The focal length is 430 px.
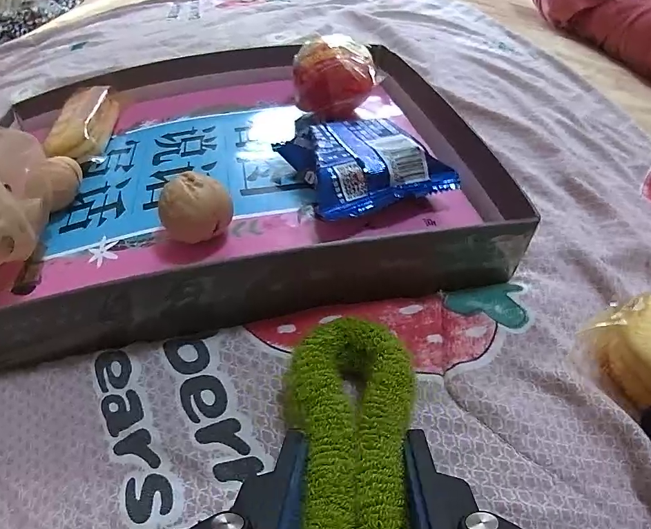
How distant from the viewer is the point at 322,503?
0.092m

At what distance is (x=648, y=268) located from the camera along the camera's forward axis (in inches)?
7.07

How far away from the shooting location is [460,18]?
527 millimetres

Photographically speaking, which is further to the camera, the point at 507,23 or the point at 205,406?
the point at 507,23

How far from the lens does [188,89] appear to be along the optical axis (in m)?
0.300

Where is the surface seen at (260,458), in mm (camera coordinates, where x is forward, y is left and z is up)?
(120, 21, -59)

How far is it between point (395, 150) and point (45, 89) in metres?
0.360

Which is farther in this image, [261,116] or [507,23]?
[507,23]

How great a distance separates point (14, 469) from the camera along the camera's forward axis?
0.362 feet

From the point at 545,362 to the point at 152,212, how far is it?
0.190 meters

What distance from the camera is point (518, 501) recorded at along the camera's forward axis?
103mm

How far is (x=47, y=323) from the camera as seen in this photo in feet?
0.442

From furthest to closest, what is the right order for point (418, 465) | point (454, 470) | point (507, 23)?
point (507, 23), point (454, 470), point (418, 465)

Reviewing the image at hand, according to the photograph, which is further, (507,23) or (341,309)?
(507,23)

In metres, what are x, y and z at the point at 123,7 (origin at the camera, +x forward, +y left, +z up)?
(0.604, 0.366, 0.476)

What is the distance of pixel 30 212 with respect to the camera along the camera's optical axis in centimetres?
16.2

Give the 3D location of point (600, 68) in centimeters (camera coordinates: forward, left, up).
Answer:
(50.9, -40.7, 32.5)

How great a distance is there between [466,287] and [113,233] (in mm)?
167

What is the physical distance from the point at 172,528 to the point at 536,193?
24.0 centimetres

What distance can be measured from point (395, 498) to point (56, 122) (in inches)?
11.37

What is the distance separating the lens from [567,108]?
1.067 ft

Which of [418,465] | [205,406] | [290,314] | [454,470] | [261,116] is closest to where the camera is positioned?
[418,465]

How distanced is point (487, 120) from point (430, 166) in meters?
0.124
